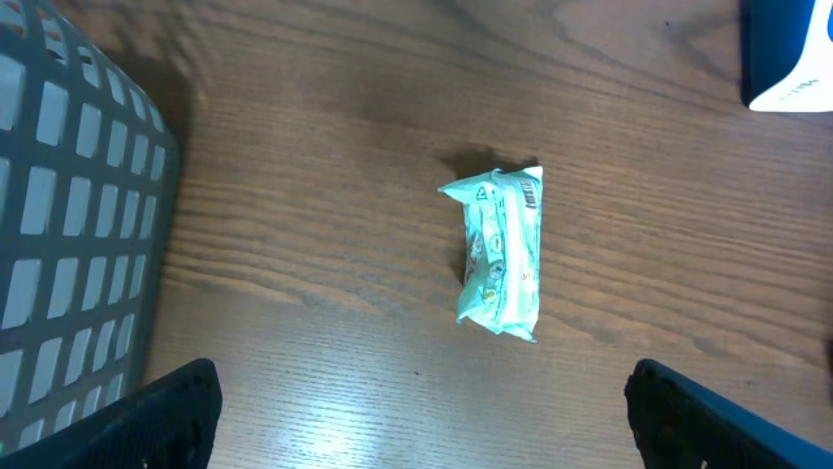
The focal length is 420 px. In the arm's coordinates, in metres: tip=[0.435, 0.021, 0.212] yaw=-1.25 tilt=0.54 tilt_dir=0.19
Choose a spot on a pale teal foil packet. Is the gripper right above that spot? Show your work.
Pale teal foil packet: pixel (499, 196)
Where the gripper would land: (394, 305)
Offset right in the picture ≈ 0.068 m
Offset up in the picture ≈ 0.077 m
Picture right, in the arm's axes = (cos(yaw), sin(yaw)) = (cos(-1.25), sin(-1.25)) = (0.315, -0.949)
Picture up, in the arm's axes = (-sin(yaw), cos(yaw)) = (0.949, 0.315)
Move = offset right * picture right + offset up * picture up = 0.068 * (0.315, -0.949) + 0.077 * (0.949, 0.315) = (0.094, -0.040) m
Goal = tip + move = (0.435, 0.021) + (0.094, -0.040) = (0.529, -0.019) m
Distance to move = sqrt(0.094^2 + (-0.040)^2) = 0.102 m
Lined up (within 0.02 m)? 0.102 >= 0.02, so no
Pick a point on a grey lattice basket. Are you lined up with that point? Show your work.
Grey lattice basket: pixel (87, 147)
Where the gripper would land: (394, 305)
Offset right in the picture ≈ -0.142 m
Offset up in the picture ≈ 0.080 m
Picture right, in the arm's axes = (cos(yaw), sin(yaw)) = (cos(-1.25), sin(-1.25)) = (0.315, -0.949)
Picture up, in the arm's axes = (-sin(yaw), cos(yaw)) = (0.949, 0.315)
Move = offset right * picture right + offset up * picture up = -0.142 * (0.315, -0.949) + 0.080 * (0.949, 0.315) = (0.031, 0.160) m
Goal = tip + move = (0.435, 0.021) + (0.031, 0.160) = (0.466, 0.181) m
Distance to move = sqrt(0.031^2 + 0.160^2) = 0.163 m
Lined up (within 0.02 m)? 0.163 >= 0.02, so no
